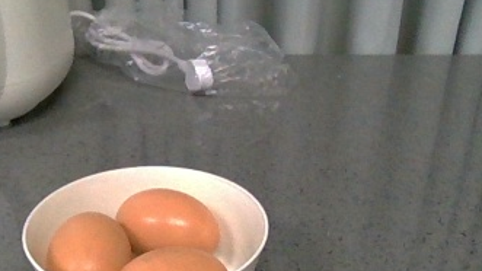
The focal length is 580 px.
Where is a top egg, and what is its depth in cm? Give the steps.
Position in the image: (159, 219)
Opposite edges: (118, 221), (216, 219)
Span in the image = sqrt((216 - 118)**2 + (221 - 219)**2) = 98 px
True span ~ 5.1 cm
Depth = focal length * true span / span in the image = 580 * 5.1 / 98 = 30.2 cm
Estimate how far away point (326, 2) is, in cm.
70.0
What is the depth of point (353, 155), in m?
0.46
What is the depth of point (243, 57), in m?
0.57
